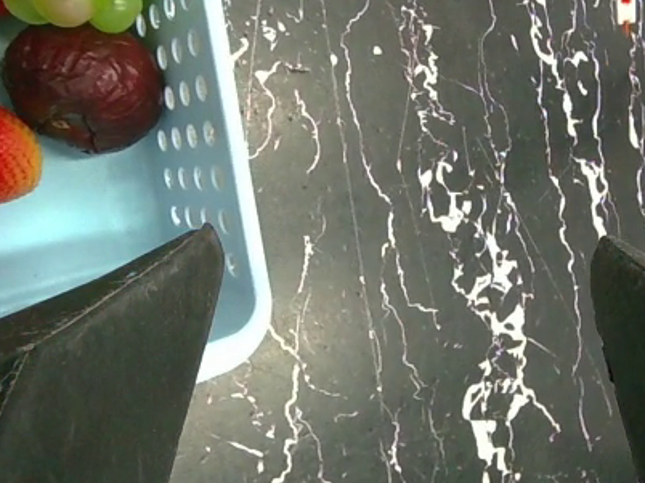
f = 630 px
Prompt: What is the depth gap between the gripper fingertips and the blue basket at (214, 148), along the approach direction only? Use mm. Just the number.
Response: 54

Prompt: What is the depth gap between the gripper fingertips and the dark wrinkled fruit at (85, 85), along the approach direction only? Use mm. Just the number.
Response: 65

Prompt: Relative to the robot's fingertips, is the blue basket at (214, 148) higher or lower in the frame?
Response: Higher.

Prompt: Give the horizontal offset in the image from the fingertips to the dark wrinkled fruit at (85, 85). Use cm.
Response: 10.1 left

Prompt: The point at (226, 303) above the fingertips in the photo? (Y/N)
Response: N.

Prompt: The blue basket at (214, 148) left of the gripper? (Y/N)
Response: Y.

